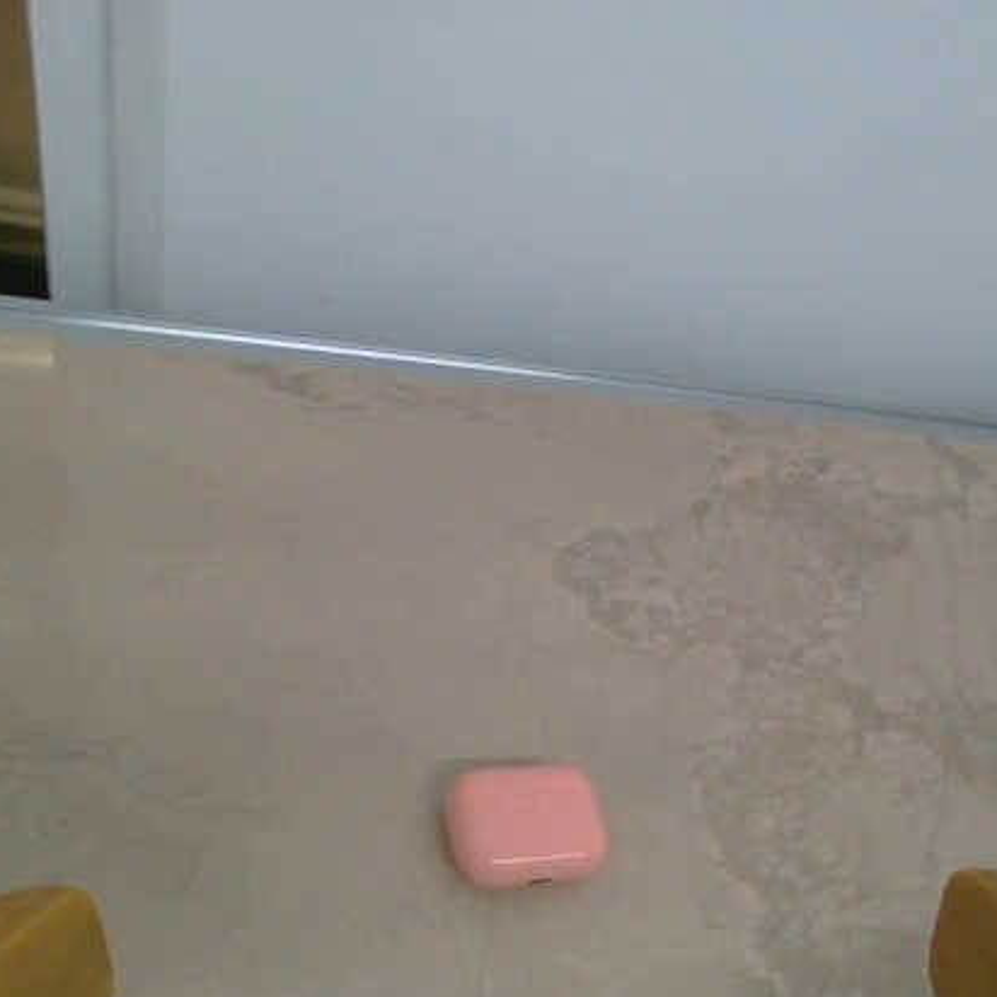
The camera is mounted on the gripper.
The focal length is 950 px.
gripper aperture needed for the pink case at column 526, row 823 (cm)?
5.9 cm

